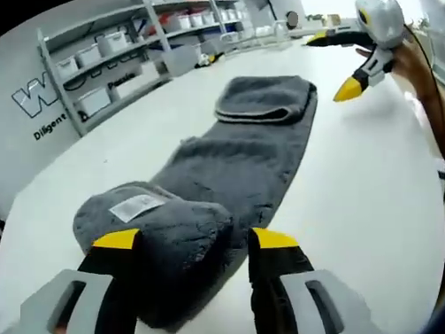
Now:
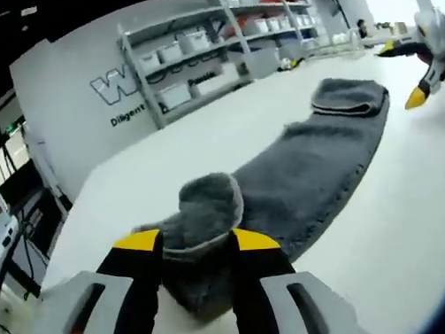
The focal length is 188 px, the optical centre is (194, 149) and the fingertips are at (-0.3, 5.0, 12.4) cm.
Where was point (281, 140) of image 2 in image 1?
[172, 164]
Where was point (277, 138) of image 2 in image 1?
[167, 161]
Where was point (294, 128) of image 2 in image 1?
[187, 146]
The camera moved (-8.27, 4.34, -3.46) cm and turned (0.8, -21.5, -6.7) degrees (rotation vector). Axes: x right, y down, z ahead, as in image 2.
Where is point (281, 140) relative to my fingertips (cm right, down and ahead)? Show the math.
Same point in image 1: (172, 164)
Lens distortion: too large to triangulate
Estimated depth ~ 30.2 cm
Right of the camera ~ 15.2 cm
Down from the camera ~ -1.6 cm
From the fingertips = (right, down, depth) - fingertips = (15.2, -1.6, 30.2) - (-0.3, 5.0, 12.4) = (15.5, -6.6, 17.8) cm
Between the fingers? no
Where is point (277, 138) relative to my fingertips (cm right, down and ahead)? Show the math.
Same point in image 1: (167, 161)
Lens distortion: too large to triangulate
Estimated depth ~ 31.3 cm
Right of the camera ~ 14.8 cm
Down from the camera ~ -2.0 cm
From the fingertips = (right, down, depth) - fingertips = (14.8, -2.0, 31.3) - (-0.3, 5.0, 12.4) = (15.1, -7.0, 18.9) cm
Between the fingers? no
